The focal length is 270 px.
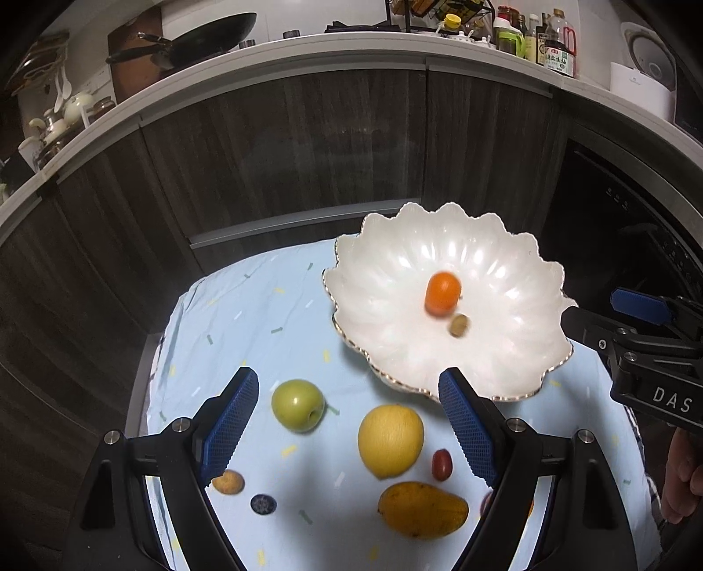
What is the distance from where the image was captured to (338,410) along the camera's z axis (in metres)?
0.248

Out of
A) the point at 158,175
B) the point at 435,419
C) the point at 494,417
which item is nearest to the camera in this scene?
the point at 494,417

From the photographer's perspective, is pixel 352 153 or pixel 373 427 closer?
pixel 373 427

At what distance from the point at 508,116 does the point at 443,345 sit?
56.3cm

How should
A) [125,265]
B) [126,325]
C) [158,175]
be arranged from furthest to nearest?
[126,325]
[125,265]
[158,175]

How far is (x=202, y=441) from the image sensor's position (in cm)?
6.2

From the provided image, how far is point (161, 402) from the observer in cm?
24.3

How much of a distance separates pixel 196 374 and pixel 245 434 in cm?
9.9

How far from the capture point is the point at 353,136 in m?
0.472

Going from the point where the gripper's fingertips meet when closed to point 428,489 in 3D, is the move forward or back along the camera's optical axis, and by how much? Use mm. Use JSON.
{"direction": "forward", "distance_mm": 38}

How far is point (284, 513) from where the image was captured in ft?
0.587

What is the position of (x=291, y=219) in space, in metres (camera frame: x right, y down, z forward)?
(-0.131, -0.184, 0.595)

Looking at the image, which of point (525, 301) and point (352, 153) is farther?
point (352, 153)

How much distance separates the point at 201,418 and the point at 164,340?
0.314 meters

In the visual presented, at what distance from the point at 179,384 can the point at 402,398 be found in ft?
0.827

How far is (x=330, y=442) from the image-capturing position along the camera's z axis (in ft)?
0.742

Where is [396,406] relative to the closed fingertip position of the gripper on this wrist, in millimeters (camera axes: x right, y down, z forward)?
(39, 52, 74)

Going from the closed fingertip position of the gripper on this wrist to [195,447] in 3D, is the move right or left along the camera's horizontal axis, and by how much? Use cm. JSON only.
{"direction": "left", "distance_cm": 4.4}

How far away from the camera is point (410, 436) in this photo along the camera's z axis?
185 mm

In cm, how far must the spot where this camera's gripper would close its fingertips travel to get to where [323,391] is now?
14.6

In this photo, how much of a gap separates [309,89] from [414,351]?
0.477 metres

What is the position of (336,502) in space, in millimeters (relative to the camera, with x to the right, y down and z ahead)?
(-10, 177, 187)

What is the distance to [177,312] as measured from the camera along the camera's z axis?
1.102 feet

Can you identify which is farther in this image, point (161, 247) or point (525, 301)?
point (161, 247)

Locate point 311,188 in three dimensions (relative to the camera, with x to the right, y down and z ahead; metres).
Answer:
(-0.080, -0.241, 0.550)

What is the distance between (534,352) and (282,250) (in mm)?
378

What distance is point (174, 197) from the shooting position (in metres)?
0.493
